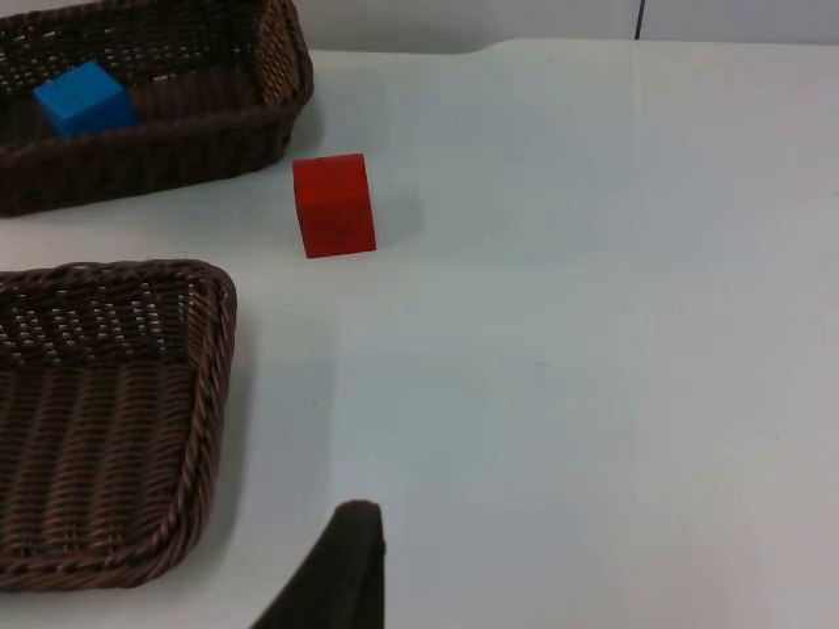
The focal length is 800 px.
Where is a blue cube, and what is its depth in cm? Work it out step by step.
Pixel: (83, 101)
Opposite edges: (51, 124), (122, 88)
Apparent span = √((122 - 51)² + (124 - 88)²) = 80 px
True span ≈ 5.7 cm
Distance from the camera = focal length × true span / apparent span = 800 × 5.7 / 80 = 57.0 cm
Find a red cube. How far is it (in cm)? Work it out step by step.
Pixel: (331, 184)
Opposite edges: (327, 158), (340, 254)
Apparent span = √((340 - 327)² + (254 - 158)²) = 97 px
True span ≈ 6.6 cm
Distance from the camera = focal length × true span / apparent span = 800 × 6.6 / 97 = 54.4 cm
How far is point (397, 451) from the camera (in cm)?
45.2
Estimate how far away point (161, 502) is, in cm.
42.4
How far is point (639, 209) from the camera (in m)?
0.573
